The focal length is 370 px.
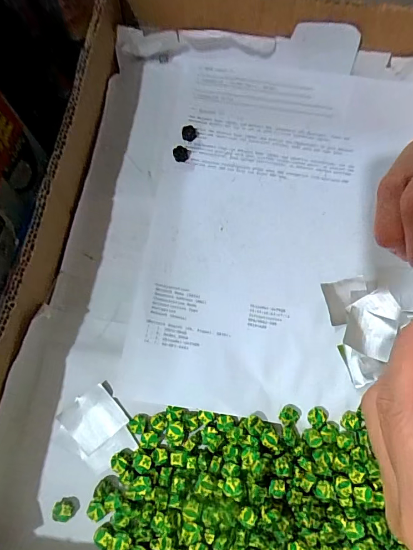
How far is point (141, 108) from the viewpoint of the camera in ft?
1.116

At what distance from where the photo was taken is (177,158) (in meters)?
0.321

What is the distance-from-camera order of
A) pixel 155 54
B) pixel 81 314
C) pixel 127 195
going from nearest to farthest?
pixel 81 314 < pixel 127 195 < pixel 155 54

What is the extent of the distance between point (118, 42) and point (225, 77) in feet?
0.297

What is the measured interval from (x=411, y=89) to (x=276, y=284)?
20.9cm

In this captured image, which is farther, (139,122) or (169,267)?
(139,122)

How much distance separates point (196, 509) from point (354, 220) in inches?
9.38

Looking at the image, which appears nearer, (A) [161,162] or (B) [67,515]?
(B) [67,515]

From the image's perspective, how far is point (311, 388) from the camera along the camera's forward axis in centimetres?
25.5

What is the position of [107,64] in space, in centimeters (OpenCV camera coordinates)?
(-7.8, -16.3, 32.4)

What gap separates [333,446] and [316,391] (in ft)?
0.128

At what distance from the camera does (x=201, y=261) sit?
293mm

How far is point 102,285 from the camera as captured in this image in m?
0.288

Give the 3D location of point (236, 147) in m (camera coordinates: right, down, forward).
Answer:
(0.025, -0.103, 0.327)

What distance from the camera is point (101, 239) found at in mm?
305

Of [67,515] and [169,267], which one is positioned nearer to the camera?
[67,515]

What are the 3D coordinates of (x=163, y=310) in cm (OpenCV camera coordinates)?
(-3.2, 2.8, 27.5)

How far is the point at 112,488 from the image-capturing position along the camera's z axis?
0.226 m

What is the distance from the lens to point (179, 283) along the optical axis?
0.286 meters

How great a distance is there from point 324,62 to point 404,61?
6.3 centimetres

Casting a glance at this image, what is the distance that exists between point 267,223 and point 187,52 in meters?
0.174

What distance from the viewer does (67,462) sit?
235 millimetres

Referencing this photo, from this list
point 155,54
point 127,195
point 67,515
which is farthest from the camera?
point 155,54
